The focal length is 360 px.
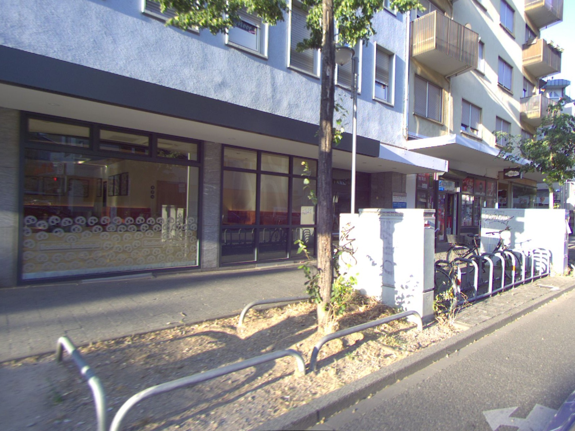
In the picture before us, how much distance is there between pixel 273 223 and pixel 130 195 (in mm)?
5295

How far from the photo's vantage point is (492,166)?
17.7m

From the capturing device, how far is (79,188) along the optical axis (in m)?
15.6

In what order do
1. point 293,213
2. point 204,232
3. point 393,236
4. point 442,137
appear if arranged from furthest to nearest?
point 442,137
point 293,213
point 204,232
point 393,236

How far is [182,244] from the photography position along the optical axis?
7.64 meters

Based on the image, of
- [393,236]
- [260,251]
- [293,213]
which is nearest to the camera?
[393,236]

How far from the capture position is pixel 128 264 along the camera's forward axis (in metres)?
6.99

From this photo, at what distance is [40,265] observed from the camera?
6150 millimetres

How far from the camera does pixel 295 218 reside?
10.6 meters

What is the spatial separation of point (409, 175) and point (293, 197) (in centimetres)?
490

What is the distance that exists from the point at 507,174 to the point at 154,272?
16437 millimetres

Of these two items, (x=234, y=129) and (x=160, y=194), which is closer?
(x=234, y=129)

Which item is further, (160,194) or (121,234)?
(160,194)

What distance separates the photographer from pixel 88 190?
1580cm

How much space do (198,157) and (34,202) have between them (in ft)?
35.2

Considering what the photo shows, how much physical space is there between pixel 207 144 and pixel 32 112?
10.1 feet

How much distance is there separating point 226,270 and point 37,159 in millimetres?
9877

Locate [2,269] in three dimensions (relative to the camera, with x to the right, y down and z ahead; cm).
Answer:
(-443, 82, 573)

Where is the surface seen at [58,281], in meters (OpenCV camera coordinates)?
(-3.85, 1.07, 6.17)

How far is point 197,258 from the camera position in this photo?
25.9ft

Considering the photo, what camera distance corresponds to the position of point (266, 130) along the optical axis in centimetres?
676

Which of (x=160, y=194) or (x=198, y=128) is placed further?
(x=160, y=194)

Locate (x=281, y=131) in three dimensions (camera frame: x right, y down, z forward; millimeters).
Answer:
(-112, -1577, 6950)
